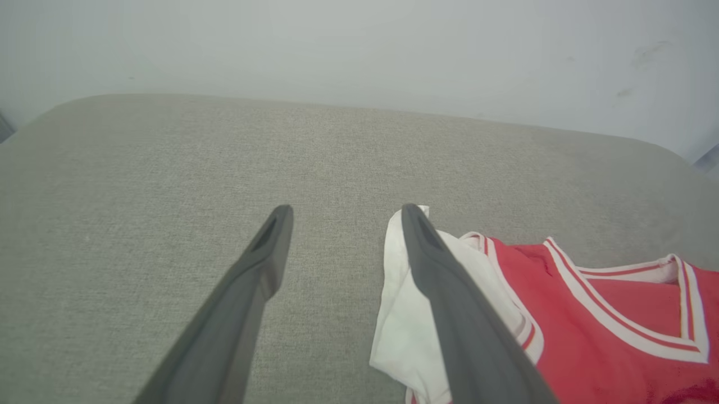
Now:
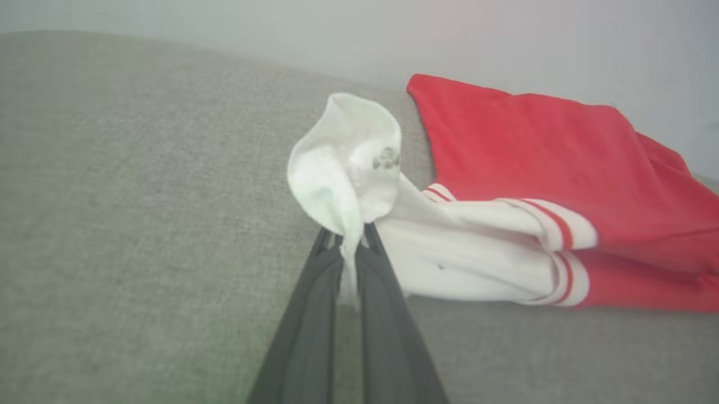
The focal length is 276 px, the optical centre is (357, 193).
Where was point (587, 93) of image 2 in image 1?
[486, 82]
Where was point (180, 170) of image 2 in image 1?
[196, 169]
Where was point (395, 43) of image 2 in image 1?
[331, 67]
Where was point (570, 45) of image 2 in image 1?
[461, 50]
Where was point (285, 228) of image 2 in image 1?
[255, 189]
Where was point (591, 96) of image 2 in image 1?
[489, 83]
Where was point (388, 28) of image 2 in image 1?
[324, 58]
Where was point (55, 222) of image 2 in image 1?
[139, 199]
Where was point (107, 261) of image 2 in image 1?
[170, 211]
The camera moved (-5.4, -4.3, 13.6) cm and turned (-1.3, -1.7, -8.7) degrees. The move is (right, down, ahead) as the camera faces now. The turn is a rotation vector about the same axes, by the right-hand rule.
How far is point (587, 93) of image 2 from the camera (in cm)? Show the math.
In image 1: (486, 82)
Lens distortion: too large to triangulate
Estimated depth ≈ 45.3 cm
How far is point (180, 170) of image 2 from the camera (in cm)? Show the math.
In image 1: (196, 169)
Lens distortion: small
Corrected for the turn = (196, 169) rotated by (1.3, 1.7, 8.7) degrees = (212, 140)
Disparity in x = 212 − 180 = 32 px
Pixels from centre = 212 − 357 = -145 px
Depth = (focal length × move right − pixels from centre × move ahead) / disparity = (276 × (-5.4) − (-145) × 13.6) / 32 = (-1490.4 − (-1972)) / 32 = 481.6 / 32 = 15.1 cm
